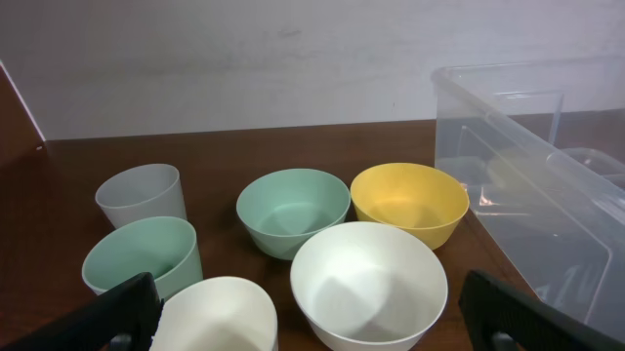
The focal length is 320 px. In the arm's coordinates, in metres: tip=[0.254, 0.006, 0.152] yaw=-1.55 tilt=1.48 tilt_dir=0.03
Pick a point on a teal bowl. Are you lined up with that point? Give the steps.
Teal bowl: at (294, 203)
Going straight down, the gripper lands: below the picture
Gap right in the picture ≈ -0.034 m
Gap up in the picture ≈ 0.255 m
Picture right, in the arm's axes = (cos(yaw), sin(yaw)) = (cos(-1.55), sin(-1.55)) = (0.021, -1.000)
Picture up, in the arm's axes = (-sin(yaw), cos(yaw)) = (1.000, 0.021)
Move = gap right * picture right + gap up * picture up = -0.034 * (0.021, -1.000) + 0.255 * (1.000, 0.021) = (0.254, 0.039) m
New position = tip + move = (0.254, 0.006) + (0.254, 0.039) = (0.508, 0.045) m
Length of the move = sqrt(0.254^2 + 0.039^2) = 0.257 m
Lined up (within 0.02 m)? 0.257 >= 0.02, so no
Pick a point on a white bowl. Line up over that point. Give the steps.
White bowl: at (369, 279)
Going straight down, the gripper lands: below the picture
Gap right in the picture ≈ 0.042 m
Gap up in the picture ≈ 0.131 m
Picture right, in the arm's axes = (cos(yaw), sin(yaw)) = (cos(-1.55), sin(-1.55)) = (0.021, -1.000)
Picture up, in the arm's axes = (-sin(yaw), cos(yaw)) = (1.000, 0.021)
Move = gap right * picture right + gap up * picture up = 0.042 * (0.021, -1.000) + 0.131 * (1.000, 0.021) = (0.132, -0.039) m
New position = tip + move = (0.254, 0.006) + (0.132, -0.039) = (0.386, -0.033) m
Length of the move = sqrt(0.132^2 + (-0.039)^2) = 0.138 m
Already lined up (within 0.02 m)? 0.138 >= 0.02, so no
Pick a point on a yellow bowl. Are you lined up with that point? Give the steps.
Yellow bowl: at (408, 196)
Going straight down, the gripper lands: below the picture
Gap right in the picture ≈ 0.107 m
Gap up in the picture ≈ 0.257 m
Picture right, in the arm's axes = (cos(yaw), sin(yaw)) = (cos(-1.55), sin(-1.55)) = (0.021, -1.000)
Picture up, in the arm's axes = (-sin(yaw), cos(yaw)) = (1.000, 0.021)
Move = gap right * picture right + gap up * picture up = 0.107 * (0.021, -1.000) + 0.257 * (1.000, 0.021) = (0.259, -0.102) m
New position = tip + move = (0.254, 0.006) + (0.259, -0.102) = (0.513, -0.096) m
Length of the move = sqrt(0.259^2 + (-0.102)^2) = 0.278 m
Lined up (within 0.02 m)? 0.278 >= 0.02, so no
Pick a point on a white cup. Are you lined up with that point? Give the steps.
White cup: at (127, 191)
Going straight down, the gripper lands: below the picture
Gap right in the picture ≈ -0.200 m
Gap up in the picture ≈ 0.206 m
Picture right, in the arm's axes = (cos(yaw), sin(yaw)) = (cos(-1.55), sin(-1.55)) = (0.021, -1.000)
Picture up, in the arm's axes = (-sin(yaw), cos(yaw)) = (1.000, 0.021)
Move = gap right * picture right + gap up * picture up = -0.200 * (0.021, -1.000) + 0.206 * (1.000, 0.021) = (0.202, 0.204) m
New position = tip + move = (0.254, 0.006) + (0.202, 0.204) = (0.456, 0.210) m
Length of the move = sqrt(0.202^2 + 0.204^2) = 0.287 m
Lined up (within 0.02 m)? 0.287 >= 0.02, so no
